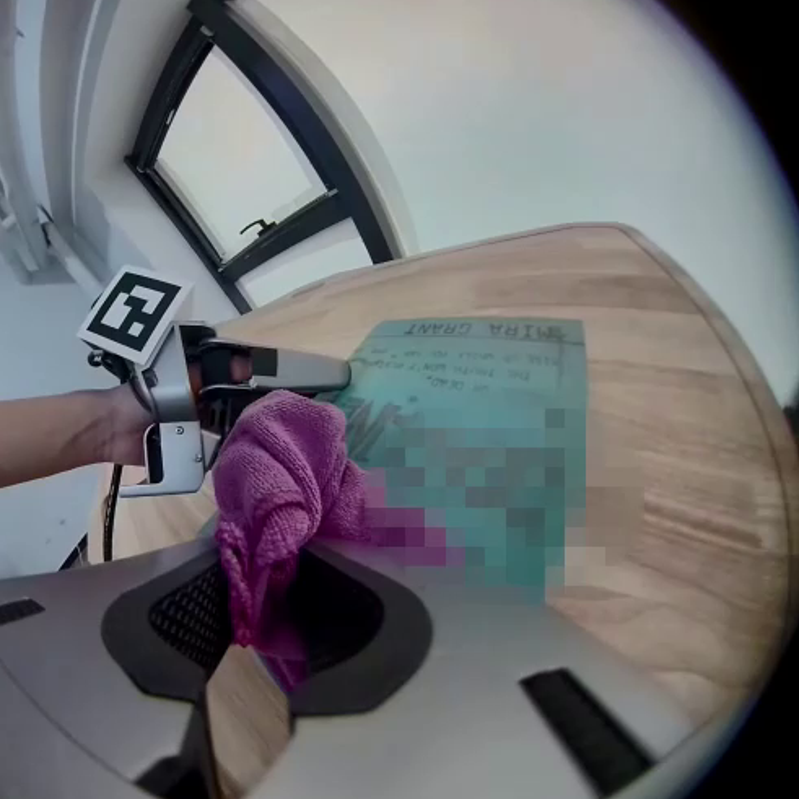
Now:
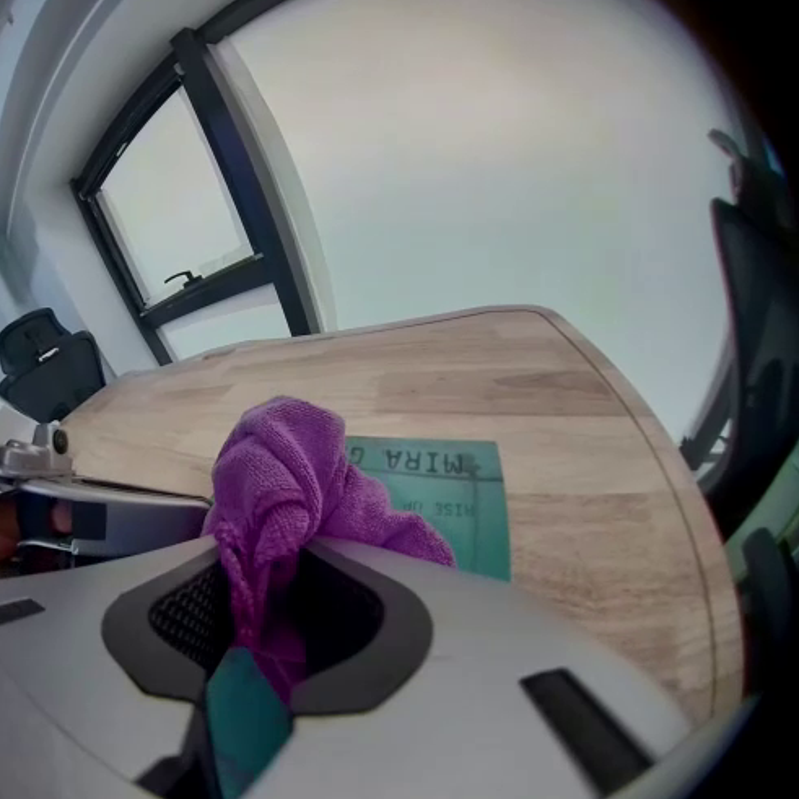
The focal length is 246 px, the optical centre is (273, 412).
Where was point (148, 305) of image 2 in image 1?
[225, 259]
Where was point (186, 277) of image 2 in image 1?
[260, 225]
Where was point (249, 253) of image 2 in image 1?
[322, 191]
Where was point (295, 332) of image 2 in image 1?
[378, 260]
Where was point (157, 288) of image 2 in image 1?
[231, 242]
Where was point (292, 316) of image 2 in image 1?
[373, 246]
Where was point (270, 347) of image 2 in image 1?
[359, 275]
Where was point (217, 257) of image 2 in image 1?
[288, 201]
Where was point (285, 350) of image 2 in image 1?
[375, 275]
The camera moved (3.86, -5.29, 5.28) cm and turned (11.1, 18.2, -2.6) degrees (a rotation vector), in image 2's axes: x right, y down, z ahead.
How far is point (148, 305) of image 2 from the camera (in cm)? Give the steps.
Same point in image 1: (225, 259)
Lens distortion: too large to triangulate
Estimated depth: about 120.4 cm
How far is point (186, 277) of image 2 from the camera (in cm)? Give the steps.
Same point in image 1: (260, 225)
Lens distortion: too large to triangulate
Estimated depth: about 98.5 cm
